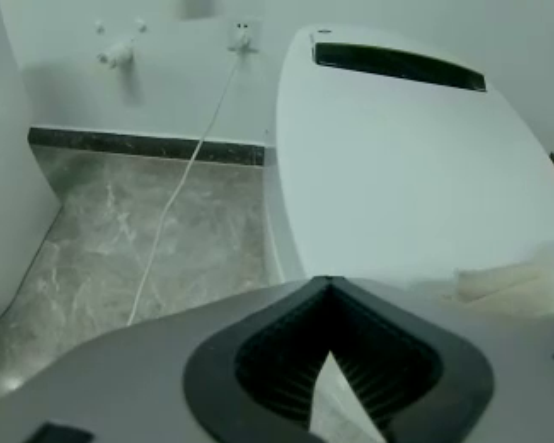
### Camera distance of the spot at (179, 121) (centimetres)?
77.2 centimetres

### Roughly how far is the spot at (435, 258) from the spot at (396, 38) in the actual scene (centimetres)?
38.2 centimetres

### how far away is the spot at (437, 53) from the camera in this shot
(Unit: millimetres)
311 millimetres

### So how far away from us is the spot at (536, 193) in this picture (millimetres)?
208 millimetres

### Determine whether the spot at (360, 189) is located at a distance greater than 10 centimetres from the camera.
Yes

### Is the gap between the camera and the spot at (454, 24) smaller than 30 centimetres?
No

